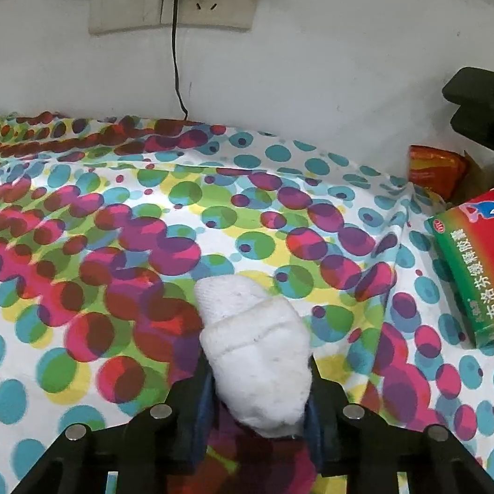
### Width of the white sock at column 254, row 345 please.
Roughly 3.6 centimeters.

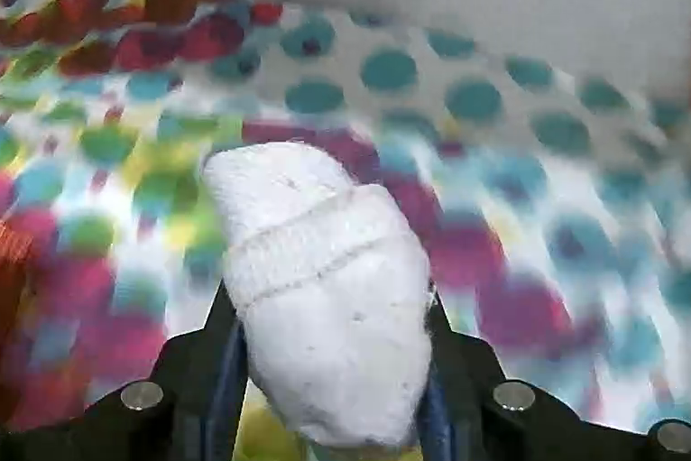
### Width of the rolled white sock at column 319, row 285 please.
Roughly 3.5 centimeters.

